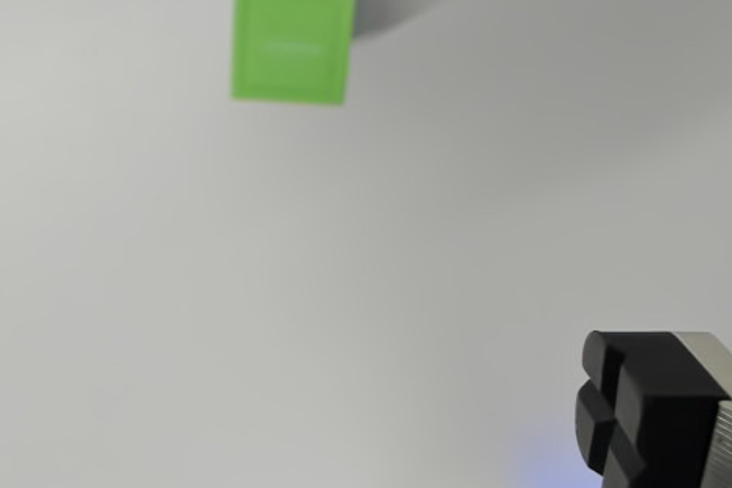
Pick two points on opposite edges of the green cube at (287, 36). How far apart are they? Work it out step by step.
True size ≈ 5.1 cm
Opposite edges: (236, 33), (349, 40)
Apparent size = √((349 − 236)² + (40 − 33)²) = 113 px
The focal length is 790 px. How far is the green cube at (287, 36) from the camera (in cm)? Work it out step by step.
Depth = focal length × true size ÷ apparent size = 790 × 5.1 ÷ 113 = 35.7 cm
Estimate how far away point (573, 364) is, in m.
0.522
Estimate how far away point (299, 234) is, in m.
0.496
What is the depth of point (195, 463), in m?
0.546
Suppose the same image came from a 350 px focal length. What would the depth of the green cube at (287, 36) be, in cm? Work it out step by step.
Depth = focal length × true size ÷ apparent size = 350 × 5.1 ÷ 113 = 15.8 cm
